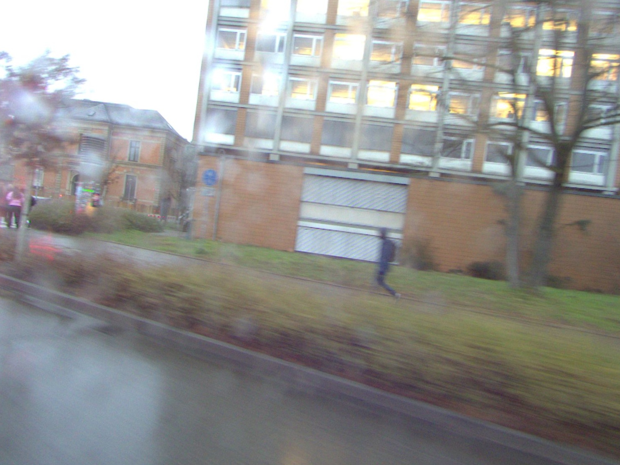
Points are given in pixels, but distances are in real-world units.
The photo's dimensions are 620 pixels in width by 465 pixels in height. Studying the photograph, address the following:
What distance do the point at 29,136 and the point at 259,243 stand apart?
1567 cm

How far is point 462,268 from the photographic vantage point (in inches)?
875

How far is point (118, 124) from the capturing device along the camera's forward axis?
161ft

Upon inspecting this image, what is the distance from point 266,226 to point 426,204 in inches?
350

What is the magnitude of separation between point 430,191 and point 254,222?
992 centimetres

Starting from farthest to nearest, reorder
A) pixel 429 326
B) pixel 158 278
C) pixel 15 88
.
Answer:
pixel 15 88 → pixel 158 278 → pixel 429 326

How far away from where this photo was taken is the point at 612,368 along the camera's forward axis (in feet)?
13.3

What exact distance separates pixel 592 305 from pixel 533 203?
10272 millimetres

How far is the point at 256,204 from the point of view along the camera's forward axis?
23708 millimetres

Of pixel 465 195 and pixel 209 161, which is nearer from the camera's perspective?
pixel 465 195

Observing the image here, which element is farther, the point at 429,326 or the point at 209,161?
the point at 209,161

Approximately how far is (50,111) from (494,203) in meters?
20.3

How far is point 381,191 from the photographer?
23.0 metres

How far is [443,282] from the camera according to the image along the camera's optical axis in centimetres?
1423

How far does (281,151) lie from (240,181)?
12.5 metres

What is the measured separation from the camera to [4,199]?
16631mm

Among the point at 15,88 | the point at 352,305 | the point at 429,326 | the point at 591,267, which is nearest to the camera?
the point at 429,326

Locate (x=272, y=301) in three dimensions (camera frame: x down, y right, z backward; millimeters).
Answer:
(903, -516, -5565)

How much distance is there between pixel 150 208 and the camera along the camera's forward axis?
44.9 m

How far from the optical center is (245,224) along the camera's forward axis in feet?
78.0

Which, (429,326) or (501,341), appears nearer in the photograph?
(501,341)

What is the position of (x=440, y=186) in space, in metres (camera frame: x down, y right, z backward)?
(-2.38, 6.94, -22.43)

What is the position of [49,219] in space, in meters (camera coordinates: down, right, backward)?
(-0.55, -11.29, -17.42)
